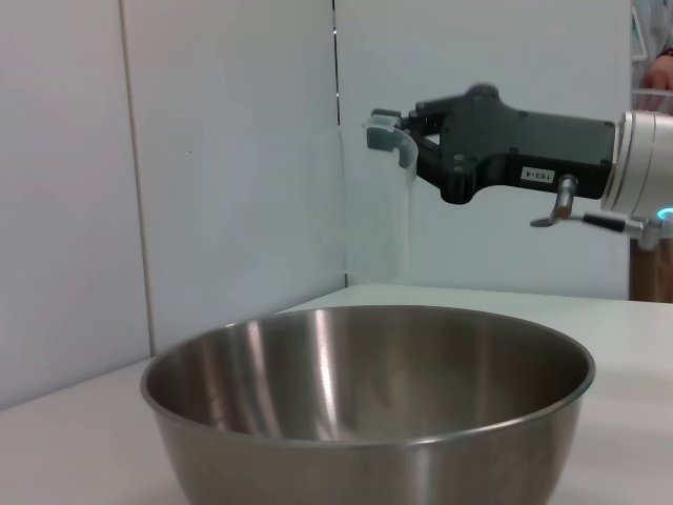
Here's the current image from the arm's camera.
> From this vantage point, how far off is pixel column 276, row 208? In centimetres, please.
Around 82.8 centimetres.
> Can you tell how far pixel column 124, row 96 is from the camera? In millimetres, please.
Around 613 millimetres.
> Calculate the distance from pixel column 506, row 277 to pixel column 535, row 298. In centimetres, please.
Around 6.6 centimetres.
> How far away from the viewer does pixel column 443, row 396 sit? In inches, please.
Around 16.0 inches.
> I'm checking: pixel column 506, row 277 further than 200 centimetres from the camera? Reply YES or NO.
NO.
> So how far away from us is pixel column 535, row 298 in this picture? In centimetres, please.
Around 83.7 centimetres.
